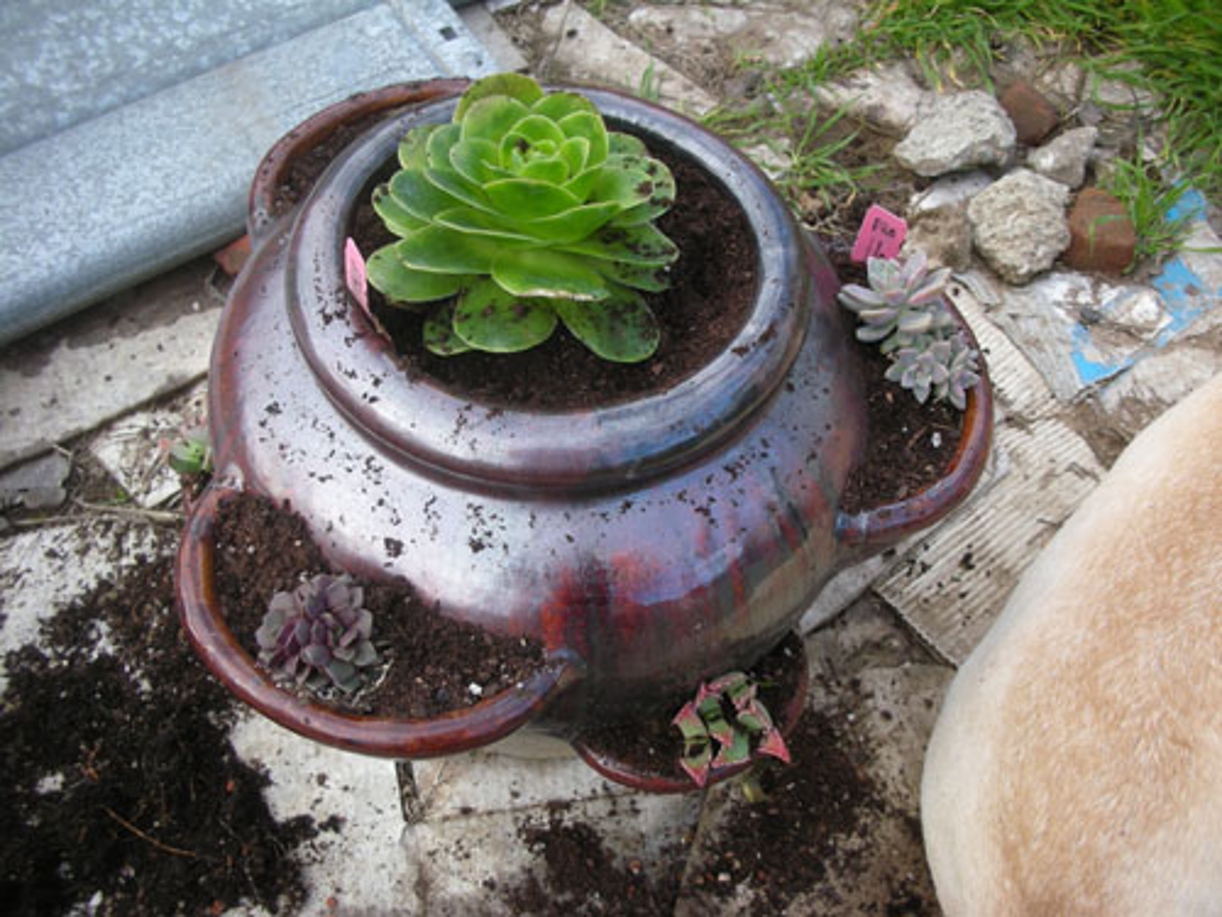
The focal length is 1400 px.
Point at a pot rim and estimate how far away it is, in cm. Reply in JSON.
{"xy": [551, 431], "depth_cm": 75.6}
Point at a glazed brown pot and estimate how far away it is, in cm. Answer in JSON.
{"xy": [560, 487], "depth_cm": 76.7}
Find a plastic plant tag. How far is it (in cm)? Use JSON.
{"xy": [355, 275], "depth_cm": 80.4}
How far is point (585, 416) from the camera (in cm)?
75.8
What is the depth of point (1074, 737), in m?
0.82
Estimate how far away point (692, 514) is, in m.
0.79
